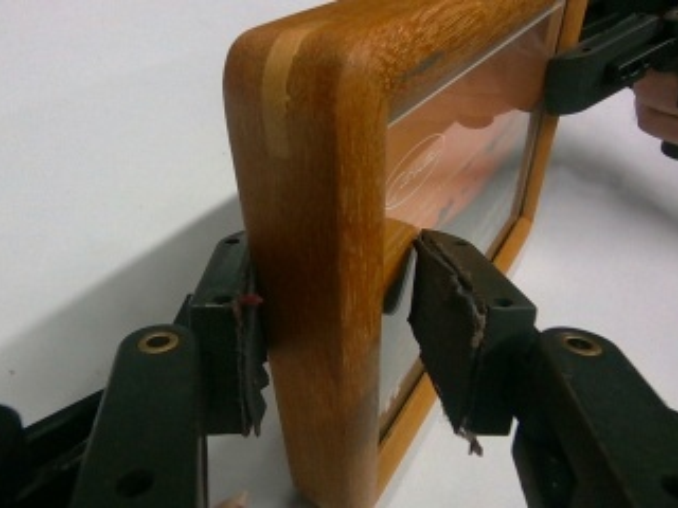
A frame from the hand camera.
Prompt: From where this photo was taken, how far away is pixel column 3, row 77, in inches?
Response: Looks like 7.5 in.

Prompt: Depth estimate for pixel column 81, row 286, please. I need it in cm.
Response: Maybe 14.4 cm.

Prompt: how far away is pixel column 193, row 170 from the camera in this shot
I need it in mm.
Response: The camera is 194 mm from pixel column 193, row 170.

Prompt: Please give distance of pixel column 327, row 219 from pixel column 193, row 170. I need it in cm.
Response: Somewhere around 14.5 cm.

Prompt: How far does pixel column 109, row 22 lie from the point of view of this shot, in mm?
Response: Approximately 244 mm.

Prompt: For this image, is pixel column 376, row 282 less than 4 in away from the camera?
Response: yes

